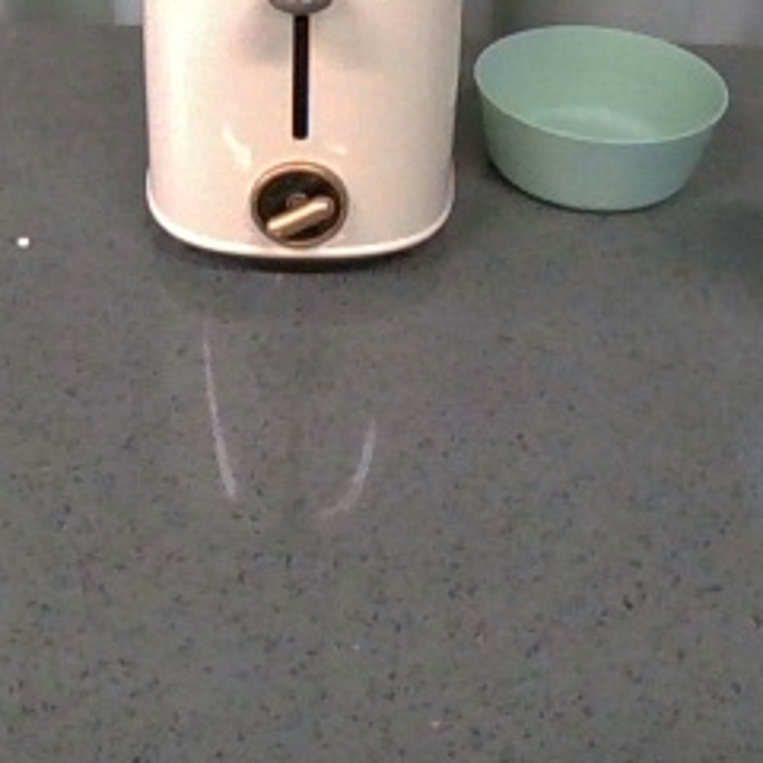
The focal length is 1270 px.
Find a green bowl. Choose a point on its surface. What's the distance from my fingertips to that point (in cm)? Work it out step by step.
Where the fingertips would meet: pixel (415, 472), depth ≈ 10.2 cm
Green bowl: pixel (605, 116), depth ≈ 65.0 cm
Forward = object depth - fingertip depth = 65.0 - 10.2 = 54.8 cm
Right of the fingertips ≈ 14.5 cm
Down from the fingertips ≈ -6.7 cm
Total distance = sqrt(forward^2 + right^2 + down^2) = sqrt(54.8^2 + 14.5^2 + (-6.7)^2) = 57.1 cm
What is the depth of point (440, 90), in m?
0.509
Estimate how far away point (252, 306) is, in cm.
52.7
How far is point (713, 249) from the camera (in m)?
0.569
